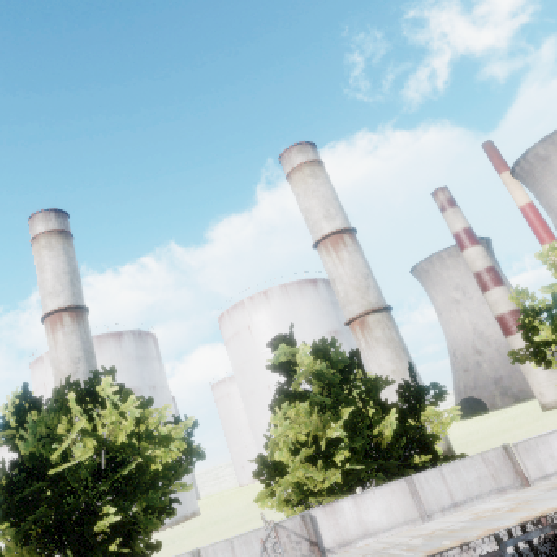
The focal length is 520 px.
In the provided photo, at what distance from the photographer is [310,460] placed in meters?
15.8

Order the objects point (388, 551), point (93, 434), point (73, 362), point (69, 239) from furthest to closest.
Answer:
1. point (69, 239)
2. point (73, 362)
3. point (93, 434)
4. point (388, 551)

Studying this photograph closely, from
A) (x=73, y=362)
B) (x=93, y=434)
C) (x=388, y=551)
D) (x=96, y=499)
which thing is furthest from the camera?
(x=73, y=362)

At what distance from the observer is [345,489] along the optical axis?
1626 centimetres

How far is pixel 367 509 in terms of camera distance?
47.4 ft

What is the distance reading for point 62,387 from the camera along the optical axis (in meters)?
16.6

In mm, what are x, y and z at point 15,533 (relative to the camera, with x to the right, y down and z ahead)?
(-7485, 7133, 14387)

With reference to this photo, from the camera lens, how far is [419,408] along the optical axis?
17267 millimetres

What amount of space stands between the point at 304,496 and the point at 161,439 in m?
5.18

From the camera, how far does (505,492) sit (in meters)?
15.1

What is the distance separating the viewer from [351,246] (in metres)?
67.2

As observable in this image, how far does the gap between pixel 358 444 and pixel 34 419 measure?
10.9 metres

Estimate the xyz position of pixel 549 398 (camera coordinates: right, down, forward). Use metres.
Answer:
(38.67, 17.05, 85.11)

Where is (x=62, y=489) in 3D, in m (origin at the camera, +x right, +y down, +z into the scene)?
(-7.00, 6.70, 16.43)

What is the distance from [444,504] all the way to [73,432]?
1043cm

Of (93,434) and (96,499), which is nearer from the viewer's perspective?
(93,434)

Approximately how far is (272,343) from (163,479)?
19.2 feet

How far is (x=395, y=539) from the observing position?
11644 mm

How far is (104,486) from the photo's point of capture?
1693cm

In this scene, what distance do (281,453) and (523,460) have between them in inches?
250

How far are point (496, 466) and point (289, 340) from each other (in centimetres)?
672

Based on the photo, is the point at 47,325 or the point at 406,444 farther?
the point at 47,325

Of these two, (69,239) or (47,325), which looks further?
(69,239)
